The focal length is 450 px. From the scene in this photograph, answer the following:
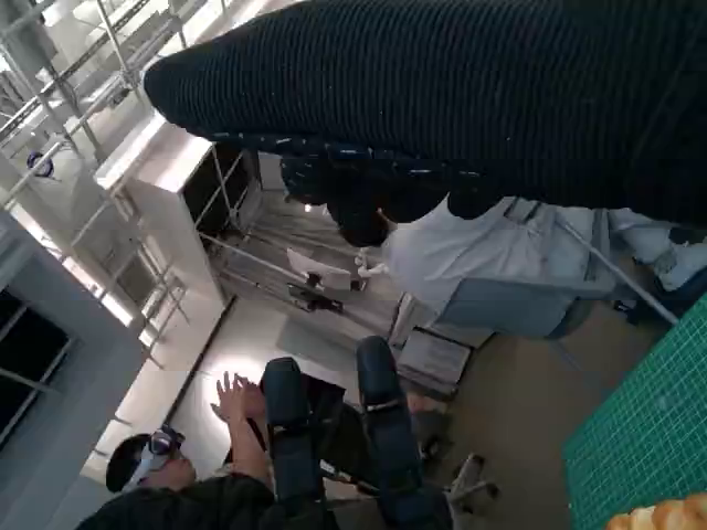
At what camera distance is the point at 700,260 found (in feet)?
4.248

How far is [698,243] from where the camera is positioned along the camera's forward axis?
133.0cm

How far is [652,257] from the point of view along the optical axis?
133.6 cm

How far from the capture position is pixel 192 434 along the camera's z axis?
161.28 inches

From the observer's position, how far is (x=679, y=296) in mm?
1311

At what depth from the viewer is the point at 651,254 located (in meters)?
1.335

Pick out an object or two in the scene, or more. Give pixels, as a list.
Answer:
- mat (652, 431)

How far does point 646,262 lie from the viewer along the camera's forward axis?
4.452 ft

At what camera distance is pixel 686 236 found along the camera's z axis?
4.333 feet
